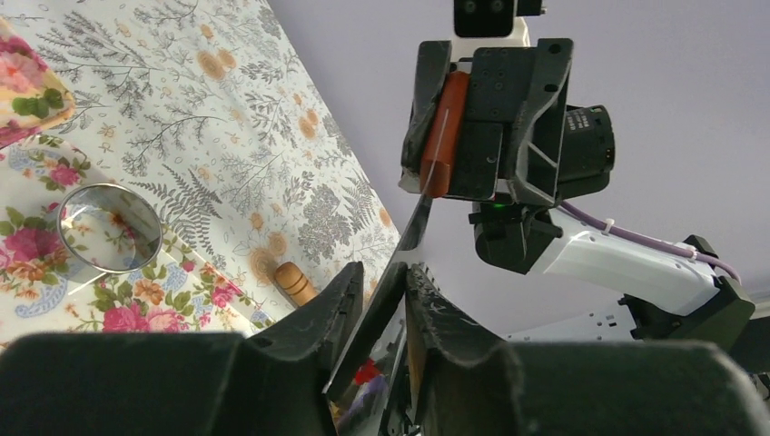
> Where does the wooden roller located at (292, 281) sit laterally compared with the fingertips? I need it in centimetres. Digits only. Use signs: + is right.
-10.6
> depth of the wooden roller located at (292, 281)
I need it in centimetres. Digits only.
44.9
